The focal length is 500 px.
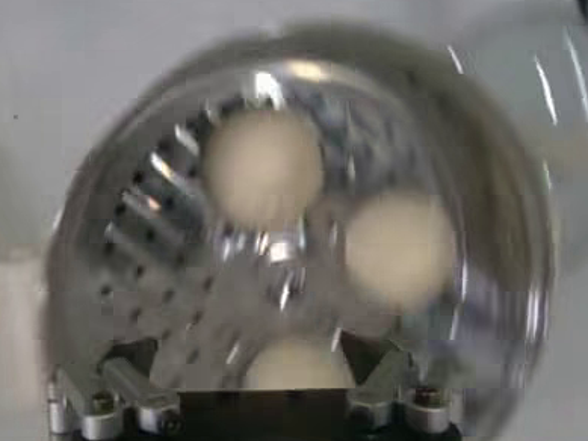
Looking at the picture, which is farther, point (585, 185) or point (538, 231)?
point (585, 185)

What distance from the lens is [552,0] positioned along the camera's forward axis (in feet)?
1.905

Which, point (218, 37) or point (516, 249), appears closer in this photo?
point (516, 249)

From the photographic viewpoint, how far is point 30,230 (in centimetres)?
42.7

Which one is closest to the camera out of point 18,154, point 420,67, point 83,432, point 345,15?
point 83,432

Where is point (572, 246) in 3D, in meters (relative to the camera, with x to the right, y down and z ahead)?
(0.328, 0.032, 0.632)

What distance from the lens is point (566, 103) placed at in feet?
1.973

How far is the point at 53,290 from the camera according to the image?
27.1 cm

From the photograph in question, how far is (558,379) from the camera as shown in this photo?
65.1 cm

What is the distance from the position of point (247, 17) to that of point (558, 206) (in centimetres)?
41.8

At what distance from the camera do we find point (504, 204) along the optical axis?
0.349 metres

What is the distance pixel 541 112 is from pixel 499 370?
1.178ft

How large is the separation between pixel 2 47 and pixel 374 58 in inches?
12.18

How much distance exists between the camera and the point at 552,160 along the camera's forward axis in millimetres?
608

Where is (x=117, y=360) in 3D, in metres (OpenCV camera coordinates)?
(-0.064, 0.051, 0.175)

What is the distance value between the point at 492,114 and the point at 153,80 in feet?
0.934

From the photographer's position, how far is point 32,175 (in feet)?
1.385

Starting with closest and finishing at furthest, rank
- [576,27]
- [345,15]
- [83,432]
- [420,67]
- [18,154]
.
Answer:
1. [83,432]
2. [420,67]
3. [18,154]
4. [345,15]
5. [576,27]

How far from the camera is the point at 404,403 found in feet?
0.503

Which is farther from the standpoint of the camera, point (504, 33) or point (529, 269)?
point (504, 33)

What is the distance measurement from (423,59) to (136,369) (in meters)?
0.251

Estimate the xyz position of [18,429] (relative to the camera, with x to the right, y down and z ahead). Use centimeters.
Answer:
(-26.2, 20.0, 44.4)
